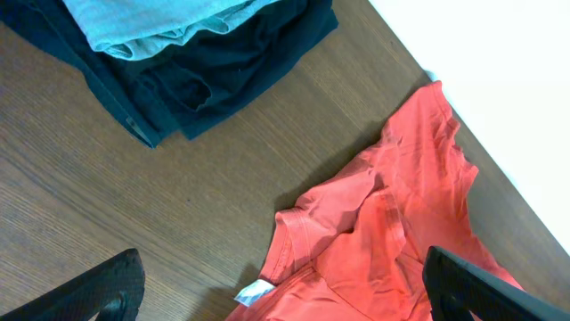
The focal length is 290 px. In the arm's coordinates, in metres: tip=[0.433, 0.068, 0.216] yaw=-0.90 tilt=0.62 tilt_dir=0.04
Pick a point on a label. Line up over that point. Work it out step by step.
Label: at (254, 292)
Where the gripper would land: (199, 199)
Gap right in the image: about 0.059 m
Gap up in the image: about -0.104 m
Image right, in the arm's axes = (cos(yaw), sin(yaw)) = (cos(-0.90), sin(-0.90)) = (0.622, -0.783)
Image up, in the arm's axes = (-sin(yaw), cos(yaw)) = (0.783, 0.622)
Move = gap right * image right + gap up * image up = 0.059 * (0.622, -0.783) + (-0.104) * (0.783, 0.622) = (-0.045, -0.111) m
New position = tip + move = (0.433, 0.068) + (-0.045, -0.111) = (0.388, -0.043) m
Distance to move = sqrt((-0.045)^2 + (-0.111)^2) = 0.120 m
Lined up before the move (within 0.02 m)? 0.120 >= 0.02, so no
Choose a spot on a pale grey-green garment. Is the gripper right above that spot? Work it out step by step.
Pale grey-green garment: at (152, 21)
Where the gripper would land: (199, 199)
Gap right in the image: about -0.047 m
Gap up in the image: about 0.146 m
Image right, in the arm's axes = (cos(yaw), sin(yaw)) = (cos(-0.90), sin(-0.90)) = (0.622, -0.783)
Image up, in the arm's axes = (-sin(yaw), cos(yaw)) = (0.783, 0.622)
Move = gap right * image right + gap up * image up = -0.047 * (0.622, -0.783) + 0.146 * (0.783, 0.622) = (0.085, 0.128) m
New position = tip + move = (0.433, 0.068) + (0.085, 0.128) = (0.518, 0.196) m
Distance to move = sqrt(0.085^2 + 0.128^2) = 0.154 m
Lined up (within 0.02 m)? 0.154 >= 0.02, so no
